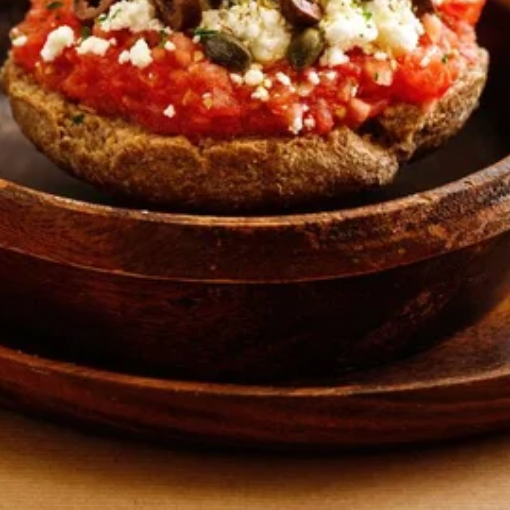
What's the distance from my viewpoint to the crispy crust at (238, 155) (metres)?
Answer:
I'd estimate 0.567 metres.
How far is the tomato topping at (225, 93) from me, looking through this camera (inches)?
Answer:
22.3 inches from the camera.
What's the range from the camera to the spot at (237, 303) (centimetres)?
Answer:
About 54.8 centimetres from the camera.
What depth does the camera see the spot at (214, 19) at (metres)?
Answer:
0.575 metres from the camera.
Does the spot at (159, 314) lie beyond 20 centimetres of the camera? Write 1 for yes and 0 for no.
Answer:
1
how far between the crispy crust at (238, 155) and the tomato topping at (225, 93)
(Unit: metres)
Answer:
approx 0.013 metres
